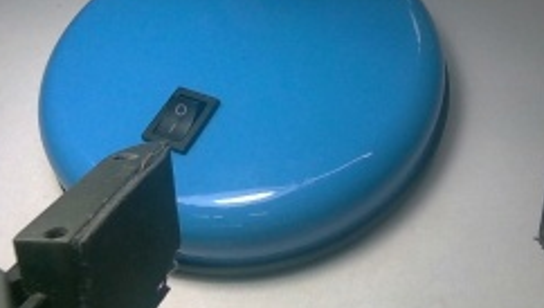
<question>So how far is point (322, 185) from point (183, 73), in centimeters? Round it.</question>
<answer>That's roughly 6 centimeters.</answer>
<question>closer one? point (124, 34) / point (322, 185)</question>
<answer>The closer one is point (322, 185).</answer>
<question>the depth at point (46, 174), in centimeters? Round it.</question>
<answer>Somewhere near 18 centimeters.</answer>
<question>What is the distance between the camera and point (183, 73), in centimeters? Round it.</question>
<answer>It's about 16 centimeters away.</answer>
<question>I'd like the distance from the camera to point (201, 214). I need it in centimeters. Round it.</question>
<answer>The camera is 14 centimeters from point (201, 214).</answer>
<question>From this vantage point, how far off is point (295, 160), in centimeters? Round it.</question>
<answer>Close to 14 centimeters.</answer>
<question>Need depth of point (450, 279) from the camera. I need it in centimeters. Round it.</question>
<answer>Somewhere near 14 centimeters.</answer>
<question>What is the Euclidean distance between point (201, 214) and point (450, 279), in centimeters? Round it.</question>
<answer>7 centimeters or so.</answer>
